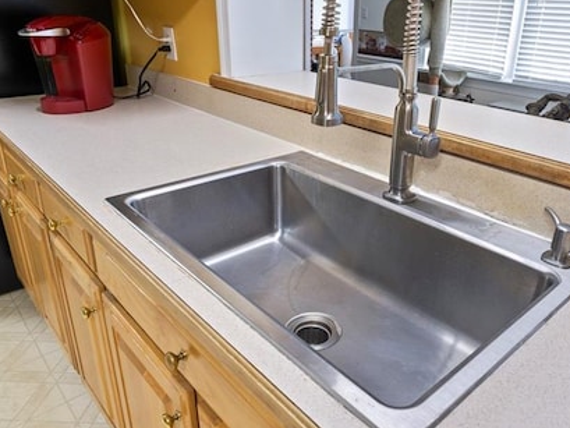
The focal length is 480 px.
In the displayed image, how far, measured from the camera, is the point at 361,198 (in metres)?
1.01

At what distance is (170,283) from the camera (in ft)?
2.35

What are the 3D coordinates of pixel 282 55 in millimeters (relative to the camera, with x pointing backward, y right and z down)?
(-1640, -6, -551)

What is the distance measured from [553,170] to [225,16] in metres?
1.11

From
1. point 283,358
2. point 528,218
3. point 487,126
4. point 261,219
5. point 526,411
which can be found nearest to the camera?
point 526,411

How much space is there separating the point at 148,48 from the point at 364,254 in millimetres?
1401

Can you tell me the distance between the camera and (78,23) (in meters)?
1.68

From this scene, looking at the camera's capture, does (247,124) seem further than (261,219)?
Yes

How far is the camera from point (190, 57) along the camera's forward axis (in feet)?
5.66

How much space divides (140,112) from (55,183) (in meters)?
0.65

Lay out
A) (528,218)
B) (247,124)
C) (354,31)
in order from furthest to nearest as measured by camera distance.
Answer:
(354,31) > (247,124) > (528,218)

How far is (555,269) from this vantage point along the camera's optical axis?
702mm

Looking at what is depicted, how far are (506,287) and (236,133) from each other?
36.6 inches

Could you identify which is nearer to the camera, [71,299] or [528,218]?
[528,218]

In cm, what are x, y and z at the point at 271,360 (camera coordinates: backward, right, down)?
(-56, -1, 17)

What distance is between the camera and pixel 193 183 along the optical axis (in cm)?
109

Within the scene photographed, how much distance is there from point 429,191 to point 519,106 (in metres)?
2.97

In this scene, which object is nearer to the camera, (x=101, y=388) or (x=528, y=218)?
(x=528, y=218)

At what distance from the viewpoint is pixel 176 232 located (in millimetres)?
1085

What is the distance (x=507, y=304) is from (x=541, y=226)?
0.51ft

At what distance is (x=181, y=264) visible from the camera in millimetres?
758

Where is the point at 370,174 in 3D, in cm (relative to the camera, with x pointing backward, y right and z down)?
(-110, 20, -9)

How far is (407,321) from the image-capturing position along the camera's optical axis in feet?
3.02
